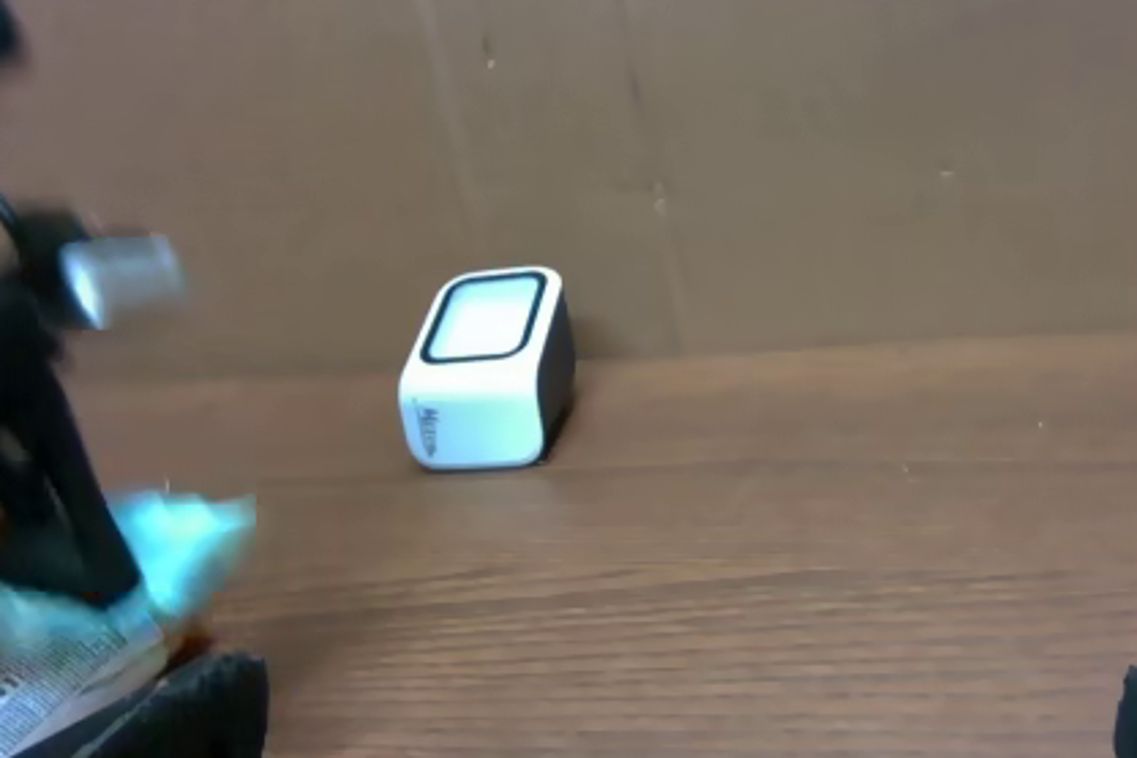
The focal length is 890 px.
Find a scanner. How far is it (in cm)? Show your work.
Pixel: (486, 369)
Endpoints: (404, 369), (573, 369)
Apparent size = 573 - 404 = 169 px
Real size: about 10.6 cm
Distance from the camera = focal length * real size / apparent size = 890 * 10.6 / 169 = 55.8 cm
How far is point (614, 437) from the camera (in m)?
0.559
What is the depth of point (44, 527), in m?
0.282
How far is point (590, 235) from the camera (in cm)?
64.5
